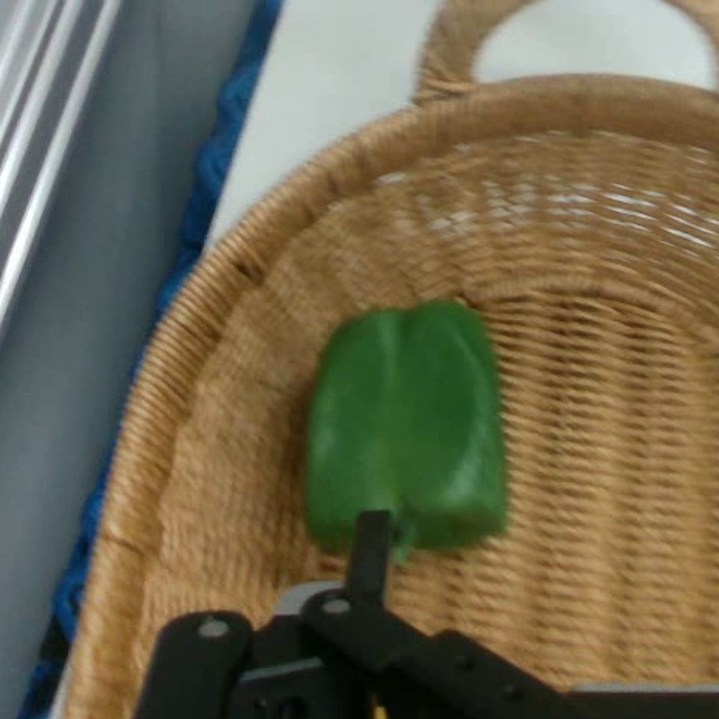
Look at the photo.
distance camera to the green bell pepper	11.1in
the green bell pepper breadth	2.3in
the woven wicker basket depth value	11.7in
